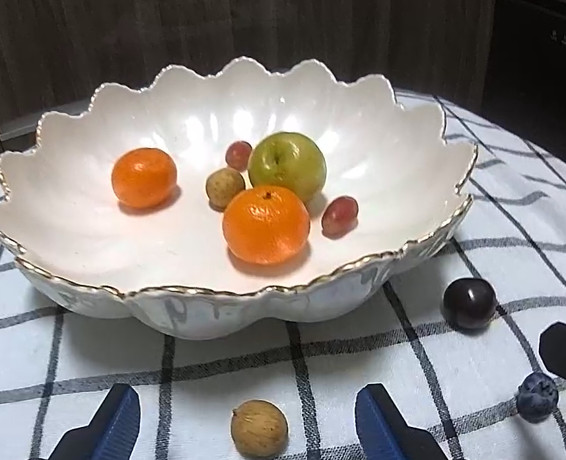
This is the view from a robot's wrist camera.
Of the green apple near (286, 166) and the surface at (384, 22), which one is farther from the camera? the surface at (384, 22)
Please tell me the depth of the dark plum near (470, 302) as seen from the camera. roughly 18.5 cm
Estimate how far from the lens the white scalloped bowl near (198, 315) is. roughly 13.1 cm
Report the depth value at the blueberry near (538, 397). roughly 14.3 cm
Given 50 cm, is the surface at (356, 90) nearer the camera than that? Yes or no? yes
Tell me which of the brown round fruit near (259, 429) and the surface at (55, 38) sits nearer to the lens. the brown round fruit near (259, 429)
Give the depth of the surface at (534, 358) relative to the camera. roughly 17.3 cm
